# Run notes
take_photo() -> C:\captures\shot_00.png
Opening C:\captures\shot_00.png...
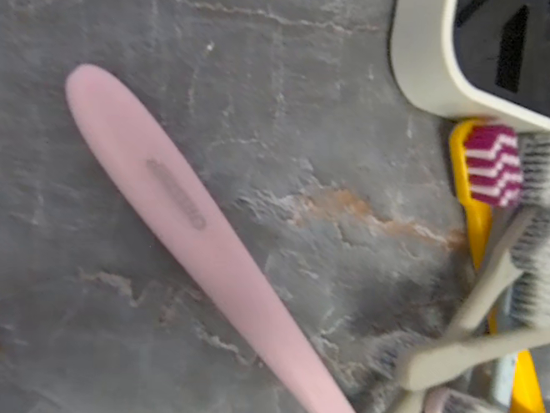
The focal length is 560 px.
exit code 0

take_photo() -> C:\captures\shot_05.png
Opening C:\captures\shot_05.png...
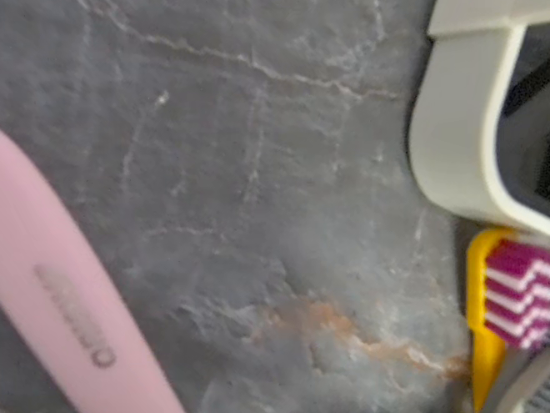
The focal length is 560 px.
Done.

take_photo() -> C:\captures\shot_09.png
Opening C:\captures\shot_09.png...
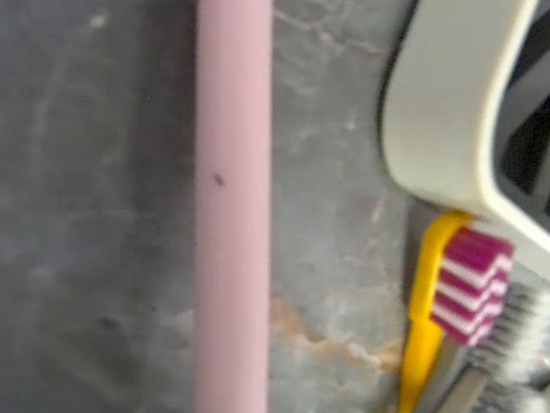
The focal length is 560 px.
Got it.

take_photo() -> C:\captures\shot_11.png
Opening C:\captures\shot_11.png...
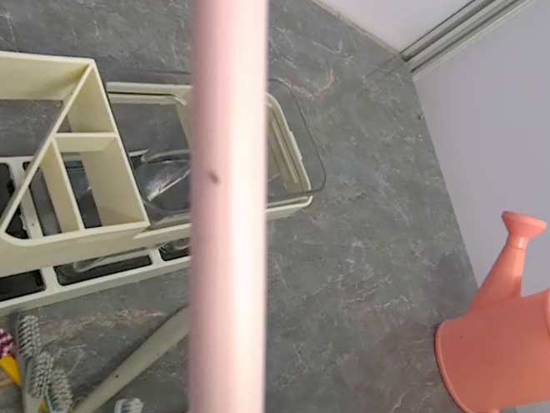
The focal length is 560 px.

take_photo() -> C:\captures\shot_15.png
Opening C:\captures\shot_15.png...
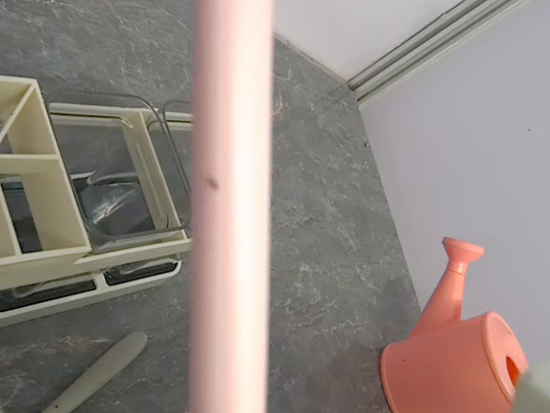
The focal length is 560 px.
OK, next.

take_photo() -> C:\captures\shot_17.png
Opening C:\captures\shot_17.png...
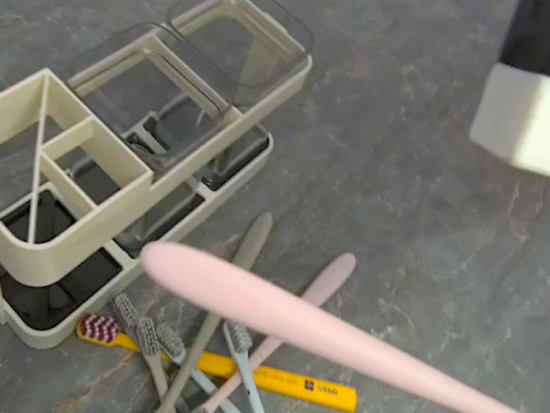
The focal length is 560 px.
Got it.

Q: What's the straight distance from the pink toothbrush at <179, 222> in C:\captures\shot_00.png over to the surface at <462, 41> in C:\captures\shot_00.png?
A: 8.8 centimetres
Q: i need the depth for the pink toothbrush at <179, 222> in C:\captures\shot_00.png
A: 12.6 centimetres
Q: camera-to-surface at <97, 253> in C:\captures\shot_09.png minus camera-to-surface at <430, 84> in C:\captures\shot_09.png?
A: -2.8 centimetres
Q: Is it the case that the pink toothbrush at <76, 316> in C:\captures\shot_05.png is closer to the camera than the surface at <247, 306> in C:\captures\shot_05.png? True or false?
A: True
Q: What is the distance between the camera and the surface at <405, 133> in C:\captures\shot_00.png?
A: 16.9 centimetres
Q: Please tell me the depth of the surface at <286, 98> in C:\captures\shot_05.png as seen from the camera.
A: 10.8 centimetres
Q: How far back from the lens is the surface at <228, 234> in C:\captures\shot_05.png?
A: 10.4 centimetres
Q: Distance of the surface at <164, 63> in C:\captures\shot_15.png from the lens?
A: 53.3 centimetres
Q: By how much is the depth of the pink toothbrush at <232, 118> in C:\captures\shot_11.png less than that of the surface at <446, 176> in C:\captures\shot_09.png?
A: 3.1 centimetres
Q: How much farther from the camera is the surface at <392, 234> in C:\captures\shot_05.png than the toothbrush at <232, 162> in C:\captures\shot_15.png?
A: 6.3 centimetres
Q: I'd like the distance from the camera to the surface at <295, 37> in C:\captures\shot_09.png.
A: 7.8 centimetres
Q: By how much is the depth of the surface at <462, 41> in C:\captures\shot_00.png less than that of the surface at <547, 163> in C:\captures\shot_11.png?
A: 62.6 centimetres
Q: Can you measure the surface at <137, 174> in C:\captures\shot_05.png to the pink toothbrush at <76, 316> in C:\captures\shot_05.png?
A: 2.4 centimetres
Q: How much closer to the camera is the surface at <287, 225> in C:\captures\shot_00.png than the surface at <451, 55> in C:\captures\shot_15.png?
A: 72.0 centimetres
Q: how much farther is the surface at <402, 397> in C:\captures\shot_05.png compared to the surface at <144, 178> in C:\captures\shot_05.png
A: 4.1 centimetres
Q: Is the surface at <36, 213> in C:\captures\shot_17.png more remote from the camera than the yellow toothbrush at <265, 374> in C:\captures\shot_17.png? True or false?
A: False
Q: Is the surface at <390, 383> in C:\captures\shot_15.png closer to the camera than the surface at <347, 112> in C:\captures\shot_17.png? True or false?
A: False
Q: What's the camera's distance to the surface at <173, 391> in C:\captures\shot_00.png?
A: 13.2 centimetres
